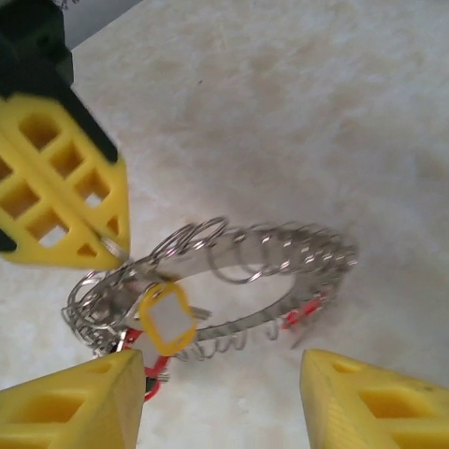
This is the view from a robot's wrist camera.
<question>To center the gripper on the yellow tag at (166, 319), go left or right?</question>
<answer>left</answer>
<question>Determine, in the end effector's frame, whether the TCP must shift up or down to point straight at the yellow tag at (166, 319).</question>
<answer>down</answer>
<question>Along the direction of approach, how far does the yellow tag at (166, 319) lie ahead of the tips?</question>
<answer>0.060 metres</answer>
